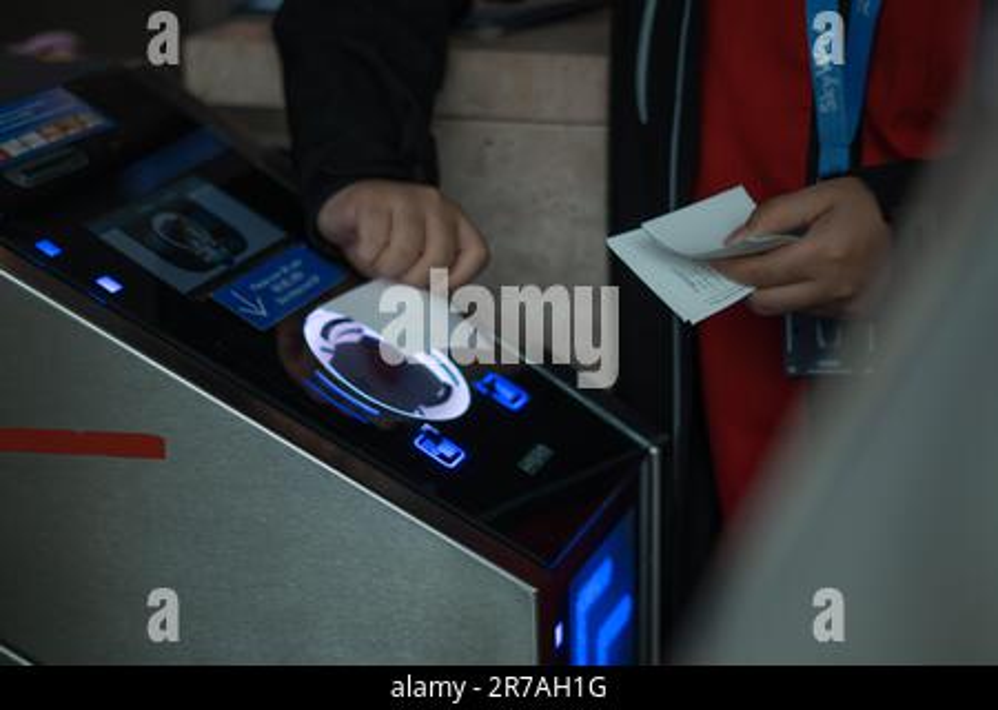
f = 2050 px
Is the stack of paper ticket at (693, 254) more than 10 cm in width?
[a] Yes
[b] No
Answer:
[b] No
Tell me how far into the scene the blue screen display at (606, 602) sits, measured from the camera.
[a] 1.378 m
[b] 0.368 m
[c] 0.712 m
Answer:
[a] 1.378 m
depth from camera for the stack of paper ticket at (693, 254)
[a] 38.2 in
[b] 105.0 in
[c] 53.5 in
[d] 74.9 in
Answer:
[c] 53.5 in
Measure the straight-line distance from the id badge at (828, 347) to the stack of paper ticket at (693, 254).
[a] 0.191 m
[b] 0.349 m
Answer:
[a] 0.191 m
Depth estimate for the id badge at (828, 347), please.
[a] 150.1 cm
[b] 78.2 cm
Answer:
[a] 150.1 cm
